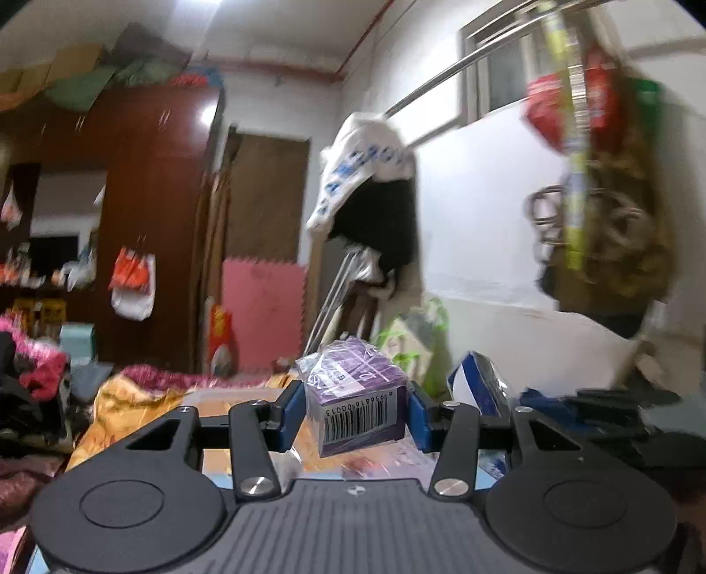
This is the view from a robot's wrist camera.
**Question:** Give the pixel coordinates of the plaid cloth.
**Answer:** Not found.

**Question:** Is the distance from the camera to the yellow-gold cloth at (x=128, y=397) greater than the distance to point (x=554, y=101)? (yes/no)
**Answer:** Yes.

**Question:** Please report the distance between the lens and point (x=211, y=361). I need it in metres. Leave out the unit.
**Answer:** 2.40

